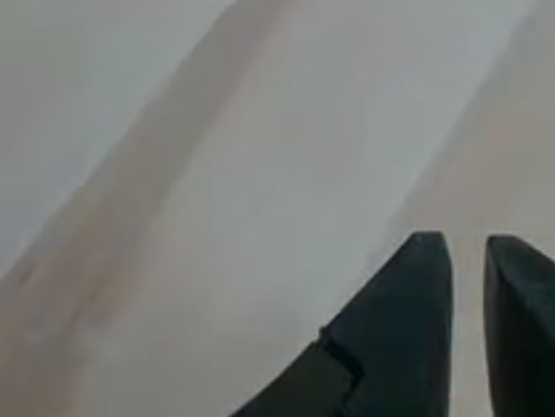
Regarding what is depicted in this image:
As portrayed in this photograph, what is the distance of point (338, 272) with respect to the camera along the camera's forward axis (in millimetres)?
149

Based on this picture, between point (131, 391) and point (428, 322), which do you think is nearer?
point (428, 322)

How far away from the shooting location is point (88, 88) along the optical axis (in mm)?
147

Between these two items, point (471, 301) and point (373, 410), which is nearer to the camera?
point (373, 410)

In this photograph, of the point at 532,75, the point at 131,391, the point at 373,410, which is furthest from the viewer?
the point at 532,75

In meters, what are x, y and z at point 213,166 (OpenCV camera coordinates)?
(-0.010, -0.007, 0.148)

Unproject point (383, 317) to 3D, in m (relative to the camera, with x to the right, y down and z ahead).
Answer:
(0.010, 0.010, 0.080)

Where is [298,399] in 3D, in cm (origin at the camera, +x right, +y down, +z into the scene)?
(0.2, 1.4, 6.6)

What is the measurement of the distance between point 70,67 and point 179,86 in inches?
0.70

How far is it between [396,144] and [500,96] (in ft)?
0.078

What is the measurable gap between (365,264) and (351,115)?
27 mm

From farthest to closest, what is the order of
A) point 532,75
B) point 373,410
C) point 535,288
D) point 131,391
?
1. point 532,75
2. point 131,391
3. point 535,288
4. point 373,410

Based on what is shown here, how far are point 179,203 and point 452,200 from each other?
0.160 ft

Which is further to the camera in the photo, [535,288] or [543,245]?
[543,245]

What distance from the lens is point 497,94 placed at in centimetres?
16.0

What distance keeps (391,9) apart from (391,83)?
15mm

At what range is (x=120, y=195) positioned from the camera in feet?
0.475

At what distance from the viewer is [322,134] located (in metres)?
0.153

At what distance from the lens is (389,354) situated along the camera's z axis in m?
0.073

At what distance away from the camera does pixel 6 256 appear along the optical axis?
0.460 feet

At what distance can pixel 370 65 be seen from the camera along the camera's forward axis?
0.513 feet

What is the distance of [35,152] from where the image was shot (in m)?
0.143

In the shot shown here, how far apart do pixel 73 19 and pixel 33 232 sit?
0.036 meters
